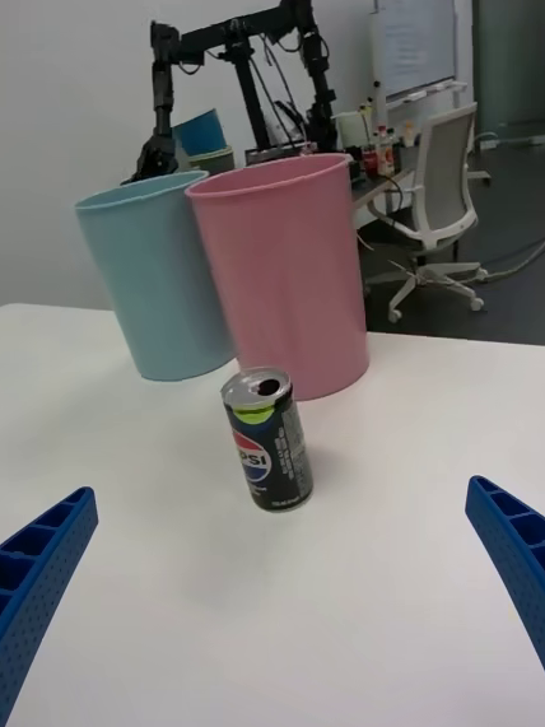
[request] Tell me by how much the can at x=268, y=439 is farther from the camera than the spot at pixel x=189, y=679. [centimeters] Just the number.
[reply] 6.7
[request] What distance is the spot at pixel x=98, y=712 from the camera at (centimeters)? Just the number.
[reply] 28.5
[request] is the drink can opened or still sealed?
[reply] opened
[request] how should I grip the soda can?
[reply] lightly around the sides, keep it upright
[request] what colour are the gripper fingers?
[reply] blue
